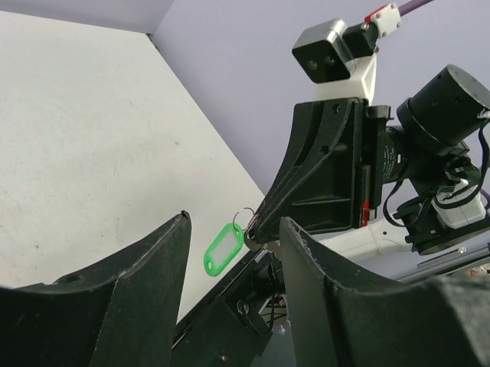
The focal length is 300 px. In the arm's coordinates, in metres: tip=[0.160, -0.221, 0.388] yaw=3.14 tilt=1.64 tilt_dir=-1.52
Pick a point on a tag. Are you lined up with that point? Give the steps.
Tag: pixel (227, 245)
Spot straight below the gripper: (28, 365)
Offset right in the image ≈ 0.034 m
Offset up in the image ≈ 0.026 m
Image right, in the arm's axes = (cos(yaw), sin(yaw)) = (cos(3.14), sin(3.14)) = (-1.000, 0.002)
Image up, in the arm's axes = (-sin(yaw), cos(yaw)) = (-0.002, -1.000)
Move = offset right × image right + offset up × image up = 0.034 × (-1.000, 0.002) + 0.026 × (-0.002, -1.000) = (-0.034, -0.026) m
Goal = tip + move = (0.160, -0.221) + (-0.034, -0.026) = (0.126, -0.247) m
Length of the move = √((-0.034)² + (-0.026)²) = 0.043 m
Lined up (within 0.02 m)? 0.043 ≥ 0.02, so no
